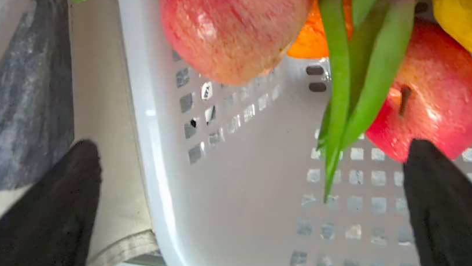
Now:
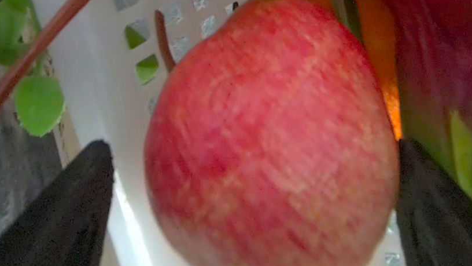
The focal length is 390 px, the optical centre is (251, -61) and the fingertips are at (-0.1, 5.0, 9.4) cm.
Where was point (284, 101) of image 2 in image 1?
out of view
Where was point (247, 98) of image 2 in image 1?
out of view
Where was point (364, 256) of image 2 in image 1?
[274, 38]
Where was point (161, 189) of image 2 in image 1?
out of view
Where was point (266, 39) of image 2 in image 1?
out of view
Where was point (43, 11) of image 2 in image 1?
out of view
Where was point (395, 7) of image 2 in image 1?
out of view
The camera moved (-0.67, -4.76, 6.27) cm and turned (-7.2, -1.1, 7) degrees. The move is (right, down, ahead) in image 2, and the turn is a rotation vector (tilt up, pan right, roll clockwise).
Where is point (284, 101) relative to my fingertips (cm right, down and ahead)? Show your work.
In image 1: out of view, so can't triangulate
Estimated depth: about 7.6 cm
Right of the camera: about 0.6 cm
Down from the camera: about 3.0 cm
From the fingertips = (right, down, depth) - fingertips = (0.6, 3.0, 7.6) - (-0.1, 5.0, 9.4) = (0.7, -2.0, -1.8) cm
Between the fingers? no
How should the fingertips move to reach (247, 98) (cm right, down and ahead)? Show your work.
In image 1: out of view, so can't triangulate
Estimated depth: about 7.7 cm
Right of the camera: about -0.1 cm
Down from the camera: about 2.9 cm
From the fingertips = (right, down, depth) - fingertips = (-0.1, 2.9, 7.7) - (-0.1, 5.0, 9.4) = (0.0, -2.1, -1.7) cm
Between the fingers? no
